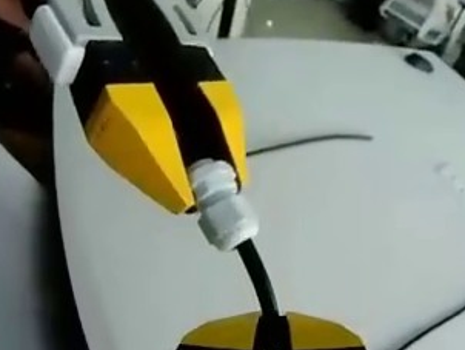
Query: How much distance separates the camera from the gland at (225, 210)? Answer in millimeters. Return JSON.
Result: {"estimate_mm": 109}
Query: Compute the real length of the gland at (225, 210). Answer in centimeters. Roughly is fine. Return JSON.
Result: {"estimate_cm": 3}
